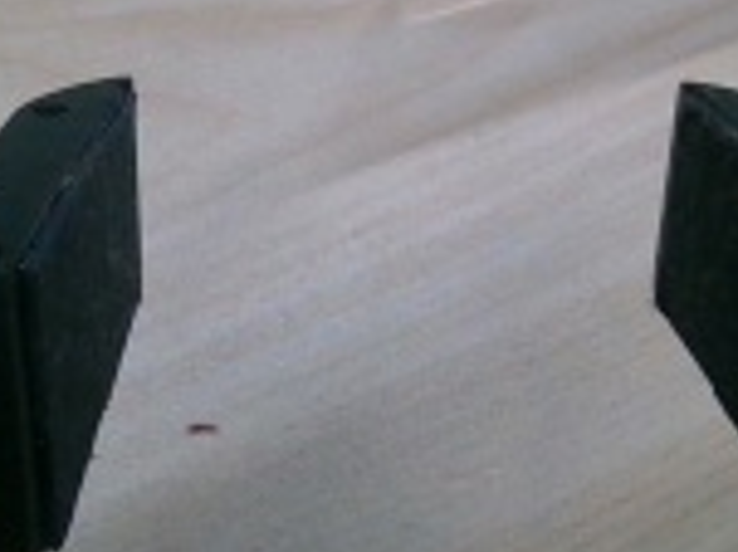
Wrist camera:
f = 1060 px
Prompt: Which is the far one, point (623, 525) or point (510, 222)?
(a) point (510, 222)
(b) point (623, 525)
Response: (a)

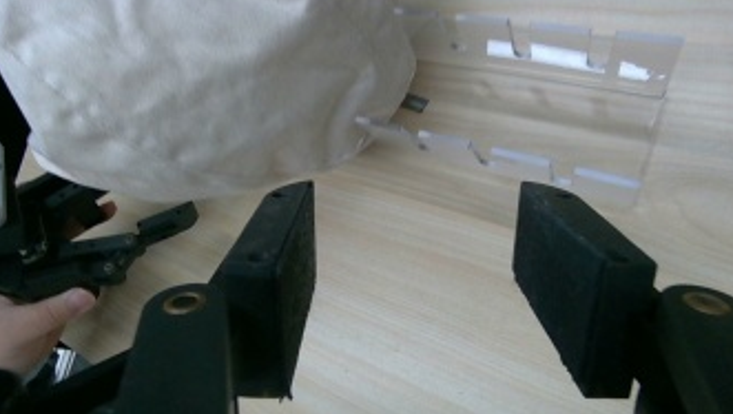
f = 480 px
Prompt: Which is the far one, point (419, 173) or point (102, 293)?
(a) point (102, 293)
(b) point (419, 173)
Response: (a)

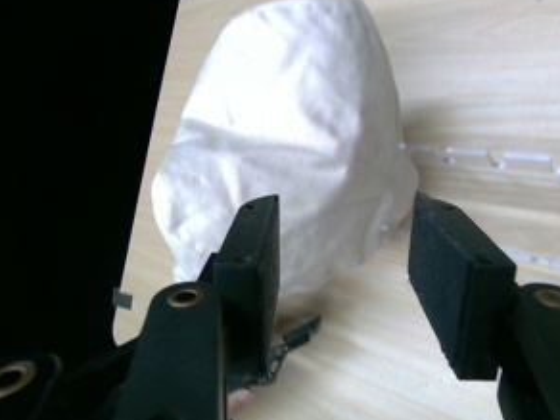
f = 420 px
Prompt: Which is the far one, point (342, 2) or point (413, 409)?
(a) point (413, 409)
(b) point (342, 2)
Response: (a)

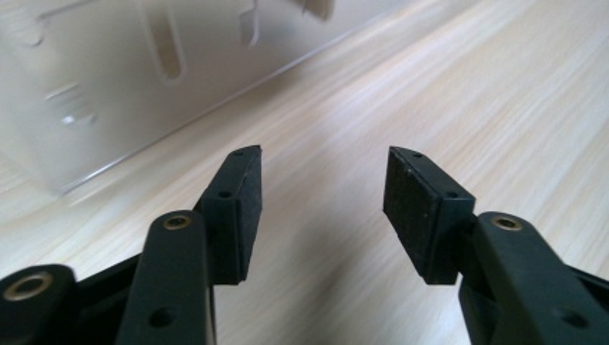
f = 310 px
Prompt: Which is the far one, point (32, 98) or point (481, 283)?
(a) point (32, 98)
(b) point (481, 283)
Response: (a)

